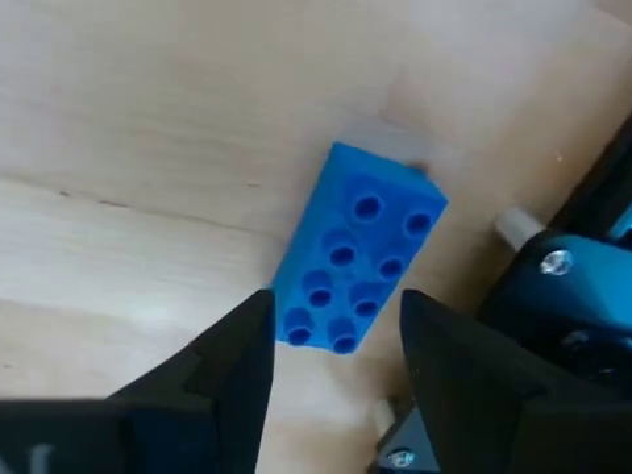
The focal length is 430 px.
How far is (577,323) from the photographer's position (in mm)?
147

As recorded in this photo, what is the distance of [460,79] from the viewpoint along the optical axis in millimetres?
127

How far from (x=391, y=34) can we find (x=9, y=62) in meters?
0.101

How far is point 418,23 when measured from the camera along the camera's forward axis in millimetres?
116

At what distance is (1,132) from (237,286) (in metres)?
0.086

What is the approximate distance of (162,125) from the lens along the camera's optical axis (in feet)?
0.396

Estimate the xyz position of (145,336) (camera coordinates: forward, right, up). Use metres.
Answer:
(0.162, -0.066, -0.038)

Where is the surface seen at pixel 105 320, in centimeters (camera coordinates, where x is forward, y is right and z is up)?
(15.5, -7.8, -3.1)

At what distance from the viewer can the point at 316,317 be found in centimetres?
13.4

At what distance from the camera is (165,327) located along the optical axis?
6.35 inches

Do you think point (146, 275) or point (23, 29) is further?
point (146, 275)

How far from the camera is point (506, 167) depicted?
0.145 meters

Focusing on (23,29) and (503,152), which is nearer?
(23,29)

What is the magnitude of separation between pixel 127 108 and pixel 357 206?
70mm

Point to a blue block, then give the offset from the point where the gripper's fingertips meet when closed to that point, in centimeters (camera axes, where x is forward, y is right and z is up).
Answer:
(358, 269), offset (1.7, 0.4, 0.8)

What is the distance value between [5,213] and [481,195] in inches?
6.13

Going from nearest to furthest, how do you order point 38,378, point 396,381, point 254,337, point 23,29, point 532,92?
point 254,337 < point 23,29 < point 532,92 < point 38,378 < point 396,381

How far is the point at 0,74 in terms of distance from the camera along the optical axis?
107 millimetres
